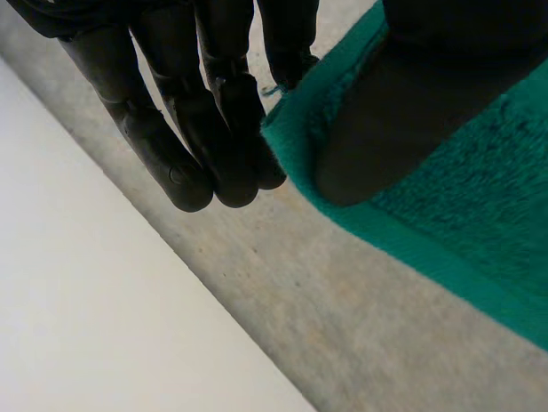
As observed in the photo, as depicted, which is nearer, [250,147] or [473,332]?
[250,147]

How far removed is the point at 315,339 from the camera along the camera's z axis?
560 mm

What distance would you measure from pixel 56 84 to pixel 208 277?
0.549 metres

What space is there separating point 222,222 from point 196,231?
0.058 meters

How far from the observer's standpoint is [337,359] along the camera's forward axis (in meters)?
0.546

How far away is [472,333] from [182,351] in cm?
44.2

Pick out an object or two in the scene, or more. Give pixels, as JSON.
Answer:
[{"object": "green towel", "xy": [470, 217]}]

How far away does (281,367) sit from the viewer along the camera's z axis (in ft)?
1.904

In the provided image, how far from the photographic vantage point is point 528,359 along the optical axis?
0.465 meters

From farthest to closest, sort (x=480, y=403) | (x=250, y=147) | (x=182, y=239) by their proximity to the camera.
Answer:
(x=182, y=239)
(x=480, y=403)
(x=250, y=147)

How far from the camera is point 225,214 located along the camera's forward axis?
2.055 feet

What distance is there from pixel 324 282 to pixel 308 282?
0.027m

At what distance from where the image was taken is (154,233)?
0.688m

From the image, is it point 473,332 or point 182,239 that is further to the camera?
point 182,239

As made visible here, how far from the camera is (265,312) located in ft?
1.954

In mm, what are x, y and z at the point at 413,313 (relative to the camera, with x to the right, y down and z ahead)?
(207, 160, 514)

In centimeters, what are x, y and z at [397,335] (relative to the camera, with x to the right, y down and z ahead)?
(18.6, 19.4, 51.9)

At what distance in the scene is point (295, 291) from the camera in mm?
578
